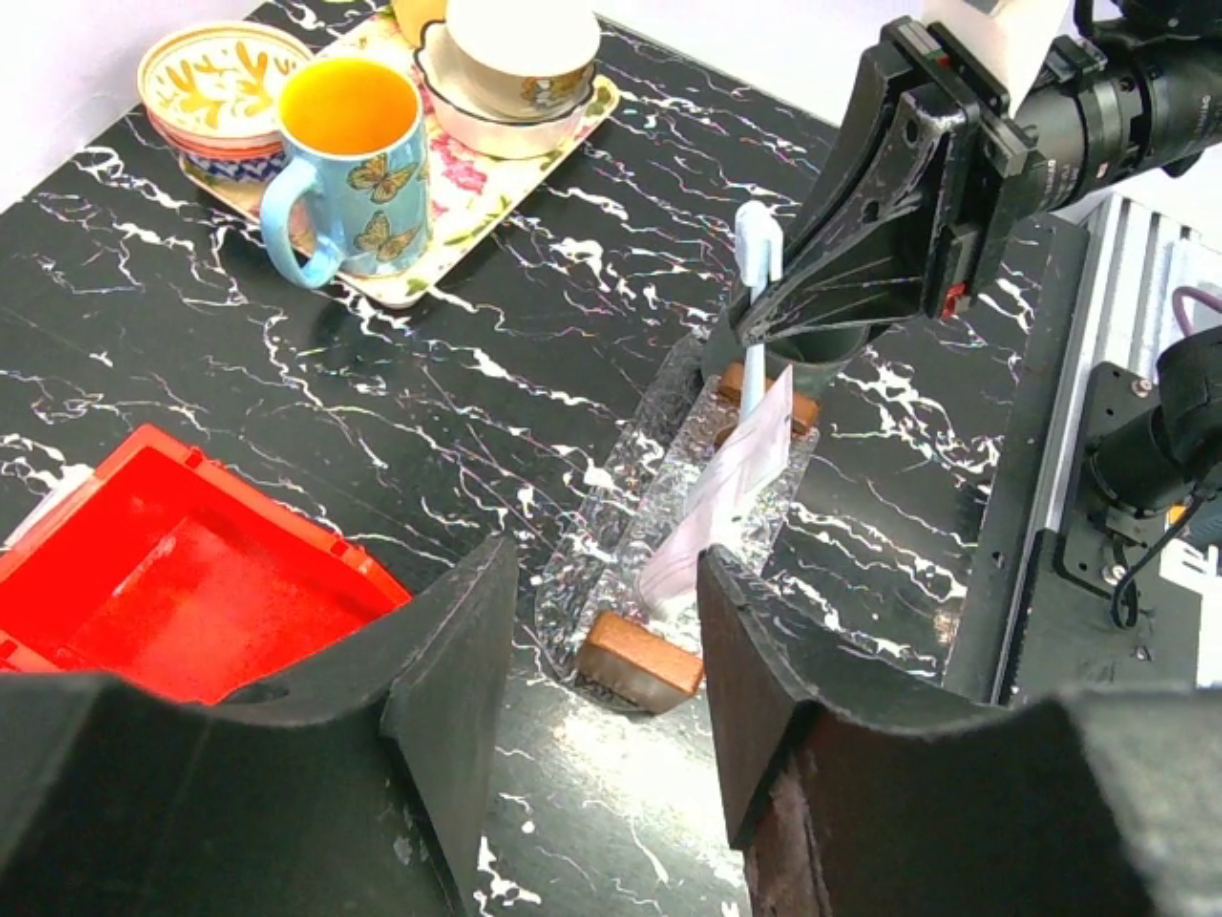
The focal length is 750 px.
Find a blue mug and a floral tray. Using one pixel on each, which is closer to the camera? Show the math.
Blue mug: pixel (354, 128), depth ~ 47.9 cm
Floral tray: pixel (478, 190), depth ~ 57.3 cm
Comparison: 47.9 < 57.3
Closer: blue mug
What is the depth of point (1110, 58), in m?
0.271
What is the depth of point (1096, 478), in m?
0.535
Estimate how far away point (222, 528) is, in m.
0.432
